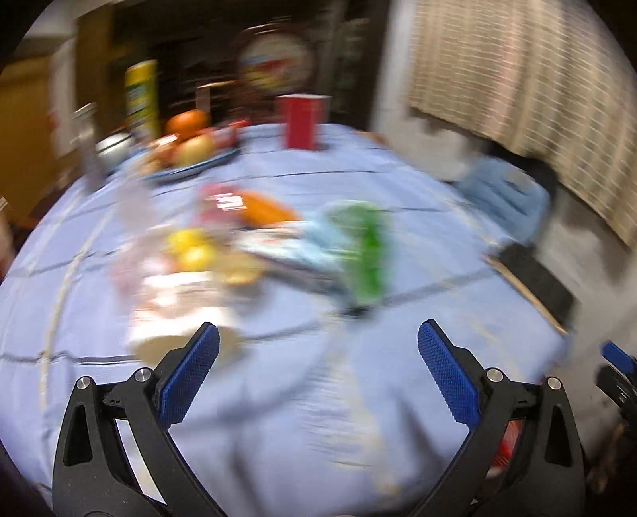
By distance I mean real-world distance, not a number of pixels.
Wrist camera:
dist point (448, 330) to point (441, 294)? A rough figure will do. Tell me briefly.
5 cm
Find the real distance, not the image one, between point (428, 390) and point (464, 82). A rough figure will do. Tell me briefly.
Around 134 cm, point to point.
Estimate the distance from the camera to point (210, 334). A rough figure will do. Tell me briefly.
I'd say 10 cm.
